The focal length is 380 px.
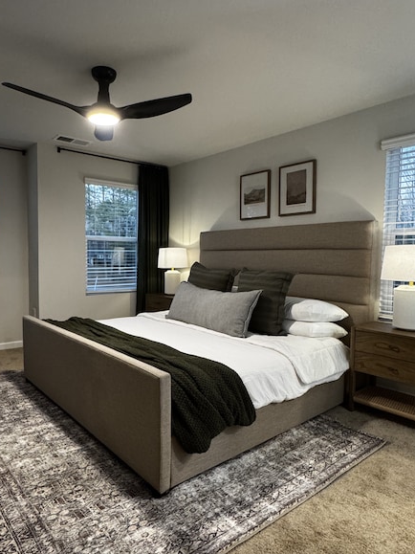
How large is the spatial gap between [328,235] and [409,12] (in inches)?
72.7

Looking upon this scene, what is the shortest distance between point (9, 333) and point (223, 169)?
3.49 metres

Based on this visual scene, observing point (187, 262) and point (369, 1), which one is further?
point (187, 262)

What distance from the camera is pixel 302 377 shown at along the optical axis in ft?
8.75

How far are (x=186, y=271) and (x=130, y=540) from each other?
4002mm

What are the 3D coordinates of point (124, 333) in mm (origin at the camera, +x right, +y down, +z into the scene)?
(-684, 462, 3083)

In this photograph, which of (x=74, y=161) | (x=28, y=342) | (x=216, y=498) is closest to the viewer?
(x=216, y=498)

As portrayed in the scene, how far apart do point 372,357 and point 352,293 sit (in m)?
0.67

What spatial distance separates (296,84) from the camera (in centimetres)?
305

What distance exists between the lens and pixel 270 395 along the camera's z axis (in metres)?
2.42

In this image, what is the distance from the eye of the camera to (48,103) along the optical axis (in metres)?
3.28

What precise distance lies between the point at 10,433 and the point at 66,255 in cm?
269

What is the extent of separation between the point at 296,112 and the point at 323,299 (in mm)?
1752

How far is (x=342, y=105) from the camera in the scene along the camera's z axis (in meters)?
3.51

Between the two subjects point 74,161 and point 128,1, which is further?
point 74,161

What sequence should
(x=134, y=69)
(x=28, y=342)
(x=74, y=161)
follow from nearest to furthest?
(x=134, y=69) < (x=28, y=342) < (x=74, y=161)

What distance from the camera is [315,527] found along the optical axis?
1817 mm

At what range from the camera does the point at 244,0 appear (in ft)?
6.59

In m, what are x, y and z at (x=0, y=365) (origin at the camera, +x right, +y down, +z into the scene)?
(-2.29, 0.97, 4.04)

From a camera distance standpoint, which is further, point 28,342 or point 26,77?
point 28,342

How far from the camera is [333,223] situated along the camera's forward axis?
3716 mm

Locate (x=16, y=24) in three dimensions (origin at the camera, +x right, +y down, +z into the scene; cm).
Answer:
(-110, -145, 212)

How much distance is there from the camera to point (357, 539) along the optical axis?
1.76m
